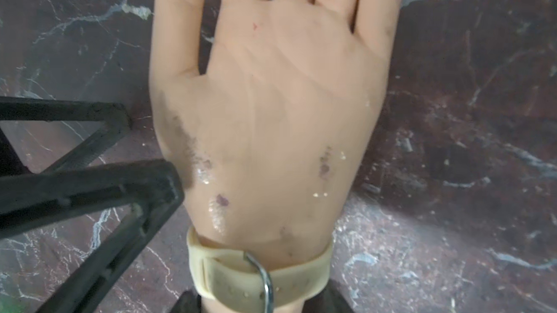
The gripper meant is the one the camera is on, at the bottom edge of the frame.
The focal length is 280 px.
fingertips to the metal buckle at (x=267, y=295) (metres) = 0.004
